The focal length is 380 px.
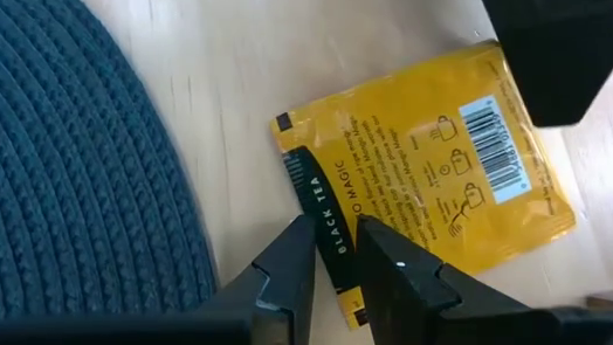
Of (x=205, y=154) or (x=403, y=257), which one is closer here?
(x=403, y=257)

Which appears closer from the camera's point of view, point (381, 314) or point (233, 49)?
point (381, 314)

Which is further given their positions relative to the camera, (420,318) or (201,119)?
(201,119)

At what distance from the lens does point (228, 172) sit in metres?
0.109

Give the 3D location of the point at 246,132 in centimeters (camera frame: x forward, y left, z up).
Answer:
(11.1, 1.8, 1.2)

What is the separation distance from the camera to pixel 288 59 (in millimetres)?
116

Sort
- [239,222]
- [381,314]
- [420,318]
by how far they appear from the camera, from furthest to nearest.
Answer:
[239,222], [381,314], [420,318]

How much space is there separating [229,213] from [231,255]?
12 millimetres

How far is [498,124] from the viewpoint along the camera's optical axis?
0.382 ft

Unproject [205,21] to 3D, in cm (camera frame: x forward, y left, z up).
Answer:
(11.6, 3.1, 4.6)

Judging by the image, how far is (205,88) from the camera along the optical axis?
0.368 ft

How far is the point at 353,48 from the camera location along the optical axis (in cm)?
11.8

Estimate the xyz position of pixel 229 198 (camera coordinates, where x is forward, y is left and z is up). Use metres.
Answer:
(0.108, 0.022, -0.007)

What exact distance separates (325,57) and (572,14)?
0.206 feet

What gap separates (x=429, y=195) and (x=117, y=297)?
0.090 m

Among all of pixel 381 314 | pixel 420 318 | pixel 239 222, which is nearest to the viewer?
pixel 420 318

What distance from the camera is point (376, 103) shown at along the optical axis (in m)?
0.114

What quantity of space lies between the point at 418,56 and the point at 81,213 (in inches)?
4.27

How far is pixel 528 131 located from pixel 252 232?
0.090 m

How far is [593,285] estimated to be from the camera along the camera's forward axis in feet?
0.366

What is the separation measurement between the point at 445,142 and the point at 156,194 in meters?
0.085

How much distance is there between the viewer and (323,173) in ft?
0.359

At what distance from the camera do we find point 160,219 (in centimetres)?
10.3
